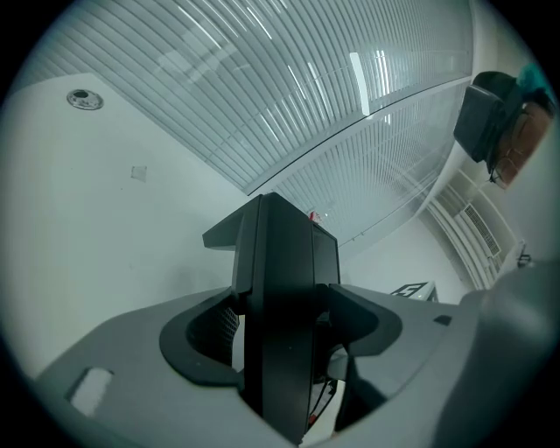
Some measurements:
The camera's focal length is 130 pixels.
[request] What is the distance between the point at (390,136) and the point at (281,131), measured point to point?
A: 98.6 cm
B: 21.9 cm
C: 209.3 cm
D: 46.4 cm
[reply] D
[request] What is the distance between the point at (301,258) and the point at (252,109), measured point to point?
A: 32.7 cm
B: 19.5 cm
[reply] A
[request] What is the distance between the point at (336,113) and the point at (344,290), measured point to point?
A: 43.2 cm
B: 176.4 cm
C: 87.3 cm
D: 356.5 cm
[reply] A
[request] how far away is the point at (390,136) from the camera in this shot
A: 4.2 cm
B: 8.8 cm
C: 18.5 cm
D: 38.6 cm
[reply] D
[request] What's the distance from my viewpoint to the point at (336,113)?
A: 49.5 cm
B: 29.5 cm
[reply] B
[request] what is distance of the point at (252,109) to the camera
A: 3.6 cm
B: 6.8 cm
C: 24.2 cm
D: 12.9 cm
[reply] C
